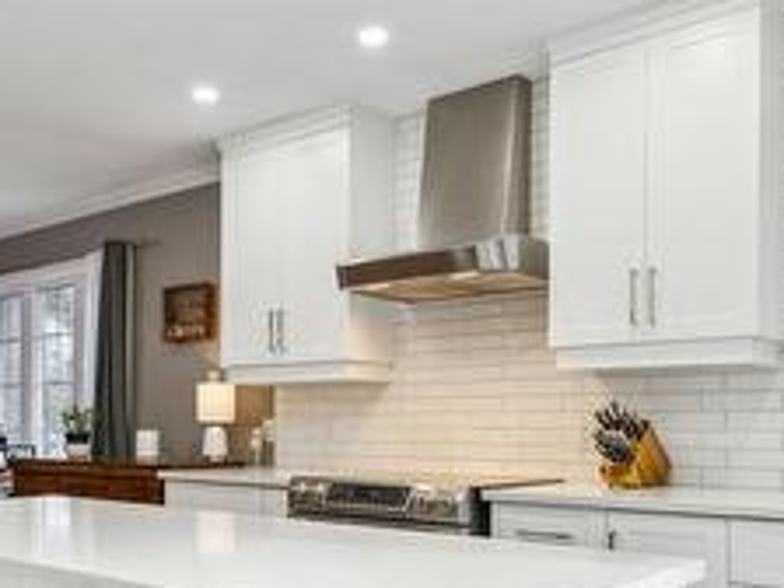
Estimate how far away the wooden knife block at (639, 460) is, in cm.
326.2
